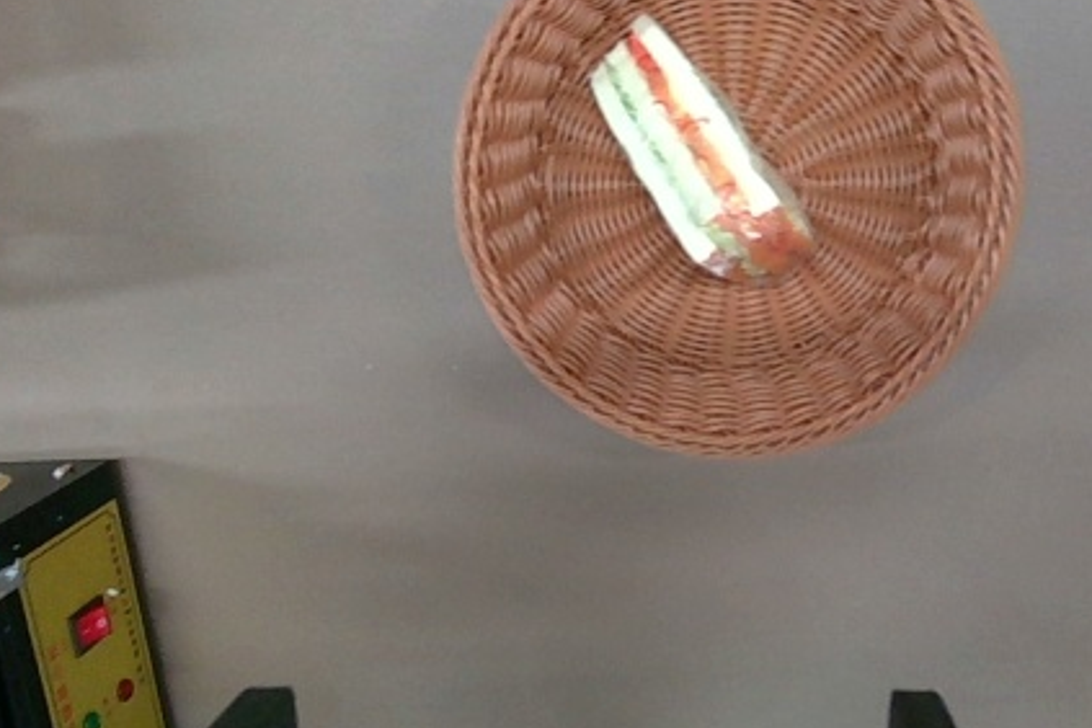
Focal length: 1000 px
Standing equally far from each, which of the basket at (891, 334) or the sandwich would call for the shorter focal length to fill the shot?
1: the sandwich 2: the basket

2

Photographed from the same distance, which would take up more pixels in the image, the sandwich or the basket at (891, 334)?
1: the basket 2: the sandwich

1

